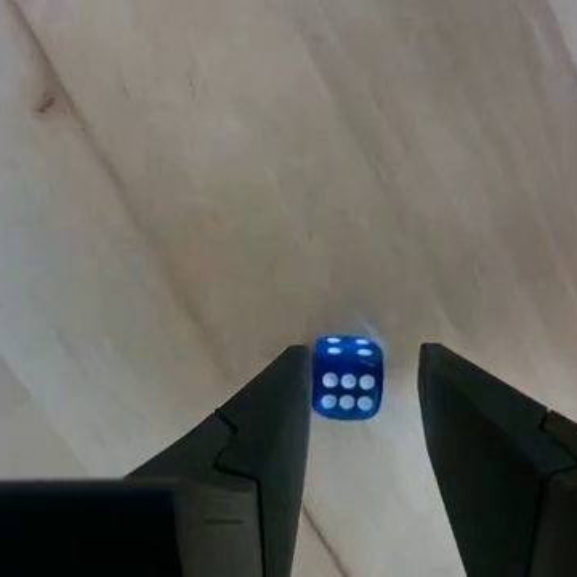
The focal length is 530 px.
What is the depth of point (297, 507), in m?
0.09
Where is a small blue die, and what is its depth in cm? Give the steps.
Pixel: (348, 355)
Edges: (347, 335), (347, 419)
Span in the image = 419 - 335 = 84 px
Actual span ≈ 1.7 cm
Distance from the camera = focal length * actual span / span in the image = 530 * 1.7 / 84 = 10.7 cm
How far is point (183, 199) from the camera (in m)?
0.11
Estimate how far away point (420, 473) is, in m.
0.12
